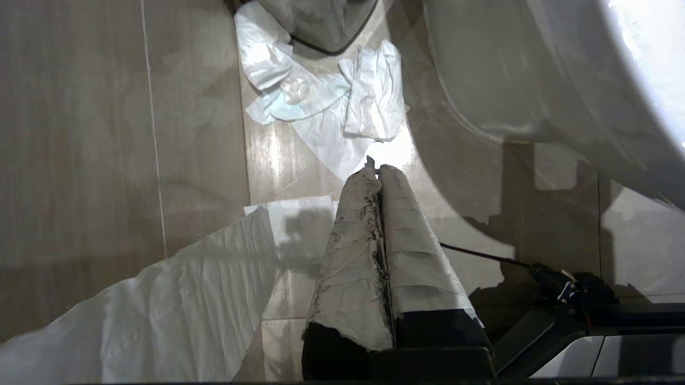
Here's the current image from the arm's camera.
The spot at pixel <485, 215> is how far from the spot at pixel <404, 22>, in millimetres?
roughly 385 millimetres
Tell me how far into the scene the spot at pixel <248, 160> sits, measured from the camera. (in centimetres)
roughly 64.5 centimetres
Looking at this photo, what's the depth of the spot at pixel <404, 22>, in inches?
roughly 24.8 inches
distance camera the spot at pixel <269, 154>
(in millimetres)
roughly 642 millimetres
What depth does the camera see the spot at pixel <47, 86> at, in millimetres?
roughly 209 millimetres
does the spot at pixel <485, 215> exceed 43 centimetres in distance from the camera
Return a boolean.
true
